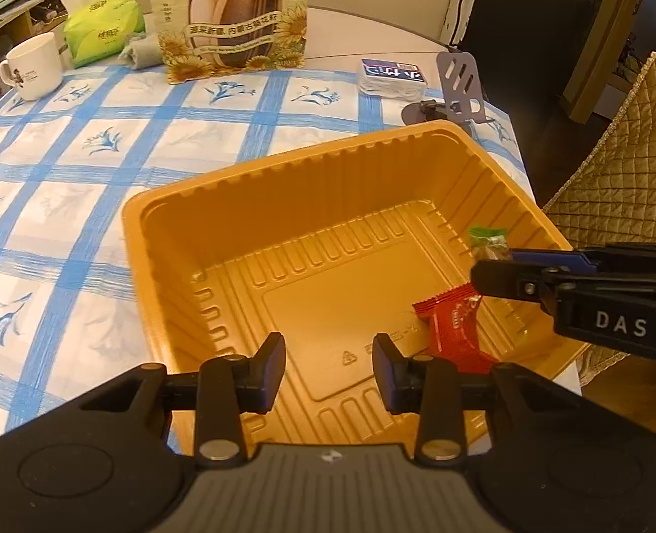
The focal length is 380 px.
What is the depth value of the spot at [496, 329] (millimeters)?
Approx. 270 millimeters
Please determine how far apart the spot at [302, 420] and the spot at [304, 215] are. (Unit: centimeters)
Approx. 15.1 centimeters
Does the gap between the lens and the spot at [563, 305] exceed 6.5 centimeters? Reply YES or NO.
YES
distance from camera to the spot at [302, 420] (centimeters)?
Approx. 22.1 centimeters
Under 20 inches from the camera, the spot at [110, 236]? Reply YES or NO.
YES
